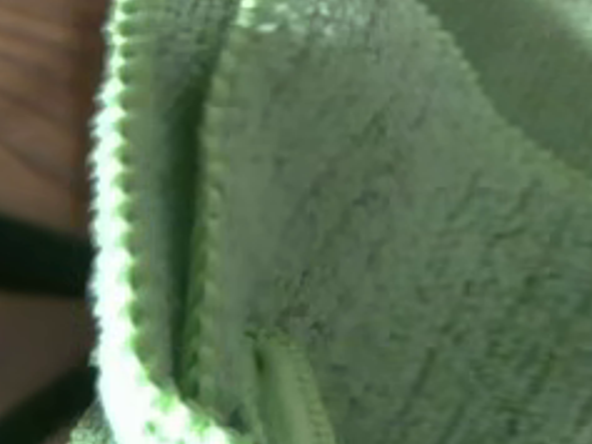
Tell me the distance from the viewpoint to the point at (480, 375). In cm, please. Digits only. 13.9
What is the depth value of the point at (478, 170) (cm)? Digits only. 14.6
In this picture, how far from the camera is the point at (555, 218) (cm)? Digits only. 14.6
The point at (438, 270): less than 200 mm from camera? yes
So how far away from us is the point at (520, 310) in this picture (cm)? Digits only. 14.2
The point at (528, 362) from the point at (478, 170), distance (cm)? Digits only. 3.3
